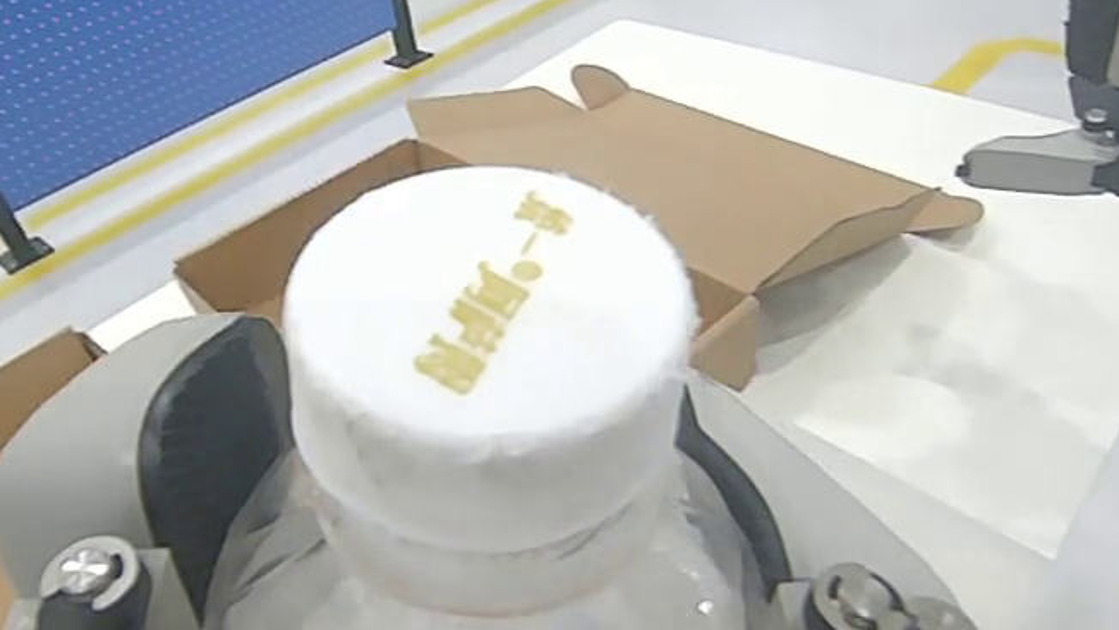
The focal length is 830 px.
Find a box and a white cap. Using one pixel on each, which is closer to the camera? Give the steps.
Box: pixel (757, 212), depth ~ 56.5 cm
White cap: pixel (489, 330), depth ~ 7.8 cm
Depths: 7.8 < 56.5
Answer: white cap
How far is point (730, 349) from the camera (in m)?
0.466
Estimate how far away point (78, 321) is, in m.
2.115
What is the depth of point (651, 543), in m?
0.093
